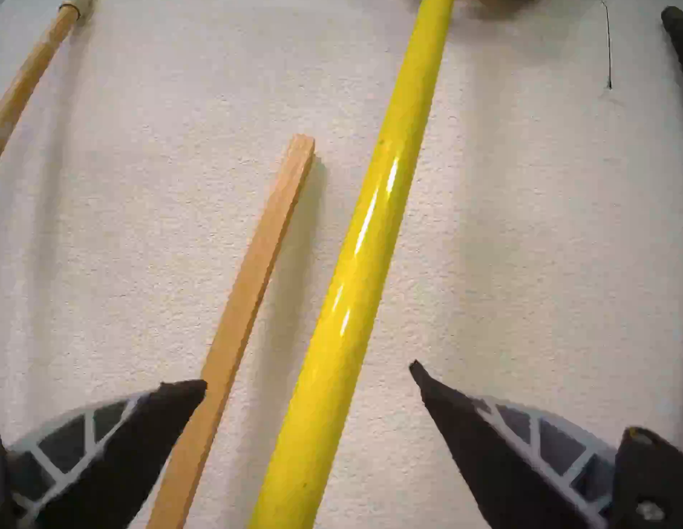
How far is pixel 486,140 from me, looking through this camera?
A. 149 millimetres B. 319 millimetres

B

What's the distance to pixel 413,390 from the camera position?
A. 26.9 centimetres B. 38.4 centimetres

A

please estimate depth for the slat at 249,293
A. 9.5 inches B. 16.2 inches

A

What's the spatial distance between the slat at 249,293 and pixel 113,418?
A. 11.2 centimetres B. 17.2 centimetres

B

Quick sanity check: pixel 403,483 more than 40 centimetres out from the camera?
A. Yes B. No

B

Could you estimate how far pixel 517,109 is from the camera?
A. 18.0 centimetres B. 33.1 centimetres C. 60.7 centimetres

B

